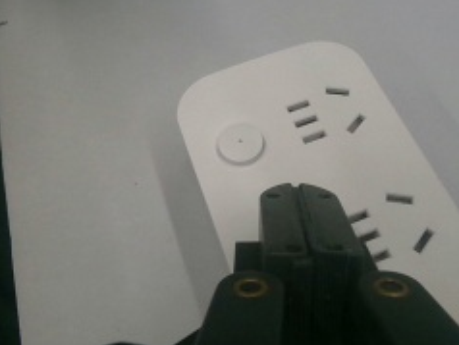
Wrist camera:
Checking: how far is the round button located at column 240, row 141 from my camera right now? about 133 mm
Is the round button located at column 240, row 141 more than 28 mm in width? Write 1 for yes and 0 for no. 0
